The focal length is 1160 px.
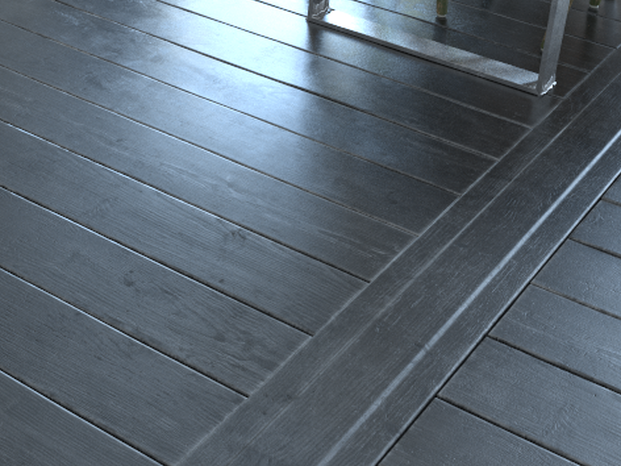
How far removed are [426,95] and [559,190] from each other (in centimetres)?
43

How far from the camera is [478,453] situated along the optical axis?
5.38ft

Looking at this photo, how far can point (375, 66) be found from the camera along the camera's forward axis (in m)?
2.63

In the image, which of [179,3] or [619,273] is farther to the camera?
[179,3]

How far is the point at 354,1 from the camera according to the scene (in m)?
2.94

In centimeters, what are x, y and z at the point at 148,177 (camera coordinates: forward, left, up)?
(215, 30, 10)

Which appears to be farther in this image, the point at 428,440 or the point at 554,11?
the point at 554,11

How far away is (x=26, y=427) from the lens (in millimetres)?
1596

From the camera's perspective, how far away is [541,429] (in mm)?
1688

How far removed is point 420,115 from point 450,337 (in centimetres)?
74

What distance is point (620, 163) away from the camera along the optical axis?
2.34 meters

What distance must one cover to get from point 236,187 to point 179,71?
1.62ft

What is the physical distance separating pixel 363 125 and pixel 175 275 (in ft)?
2.15

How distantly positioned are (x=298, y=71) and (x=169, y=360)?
1.02 m

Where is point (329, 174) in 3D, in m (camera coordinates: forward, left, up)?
(2.22, -0.04, 0.11)

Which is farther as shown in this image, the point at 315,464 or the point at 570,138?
the point at 570,138

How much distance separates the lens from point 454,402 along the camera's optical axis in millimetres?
1719

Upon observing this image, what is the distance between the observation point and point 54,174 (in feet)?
6.99

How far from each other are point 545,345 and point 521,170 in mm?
530

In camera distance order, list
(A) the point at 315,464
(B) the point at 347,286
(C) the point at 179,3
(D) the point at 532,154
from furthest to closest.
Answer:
(C) the point at 179,3, (D) the point at 532,154, (B) the point at 347,286, (A) the point at 315,464

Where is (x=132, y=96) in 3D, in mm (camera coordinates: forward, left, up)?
(2411, 375, 285)

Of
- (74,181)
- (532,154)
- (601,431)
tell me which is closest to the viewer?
(601,431)

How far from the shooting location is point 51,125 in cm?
228
